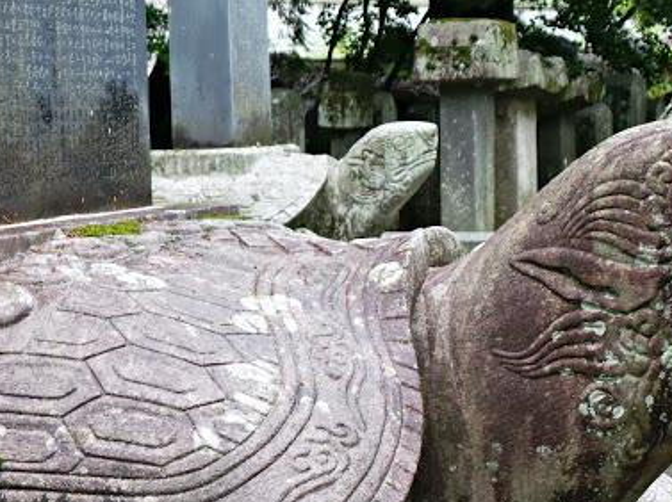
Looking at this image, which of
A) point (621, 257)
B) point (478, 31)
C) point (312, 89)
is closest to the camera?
point (621, 257)

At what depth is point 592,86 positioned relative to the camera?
13.4m

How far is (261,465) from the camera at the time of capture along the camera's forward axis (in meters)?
2.51

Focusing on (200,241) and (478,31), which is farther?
(478,31)

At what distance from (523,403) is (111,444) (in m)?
0.72

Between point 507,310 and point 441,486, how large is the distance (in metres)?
0.35

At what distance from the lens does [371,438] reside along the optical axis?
263cm

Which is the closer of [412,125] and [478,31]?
[412,125]

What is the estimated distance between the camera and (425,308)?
2944 millimetres

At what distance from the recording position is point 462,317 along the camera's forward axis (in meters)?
2.84

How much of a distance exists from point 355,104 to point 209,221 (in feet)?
27.9

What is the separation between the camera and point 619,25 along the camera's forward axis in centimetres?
1542

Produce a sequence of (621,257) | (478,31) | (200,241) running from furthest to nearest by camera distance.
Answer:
(478,31)
(200,241)
(621,257)

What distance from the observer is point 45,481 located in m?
2.49

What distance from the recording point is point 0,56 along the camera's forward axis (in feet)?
10.6

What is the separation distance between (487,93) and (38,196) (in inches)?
313

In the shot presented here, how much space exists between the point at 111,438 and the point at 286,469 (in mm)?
280

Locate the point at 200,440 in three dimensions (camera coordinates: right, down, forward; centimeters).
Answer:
(-21, 30, 251)

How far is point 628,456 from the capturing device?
275 centimetres

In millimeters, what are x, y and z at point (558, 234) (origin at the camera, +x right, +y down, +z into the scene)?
(379, -29, 2724)

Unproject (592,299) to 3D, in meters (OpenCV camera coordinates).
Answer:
(0.43, 0.08, 2.69)

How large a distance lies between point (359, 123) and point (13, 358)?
933 cm

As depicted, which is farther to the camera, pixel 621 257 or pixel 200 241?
pixel 200 241
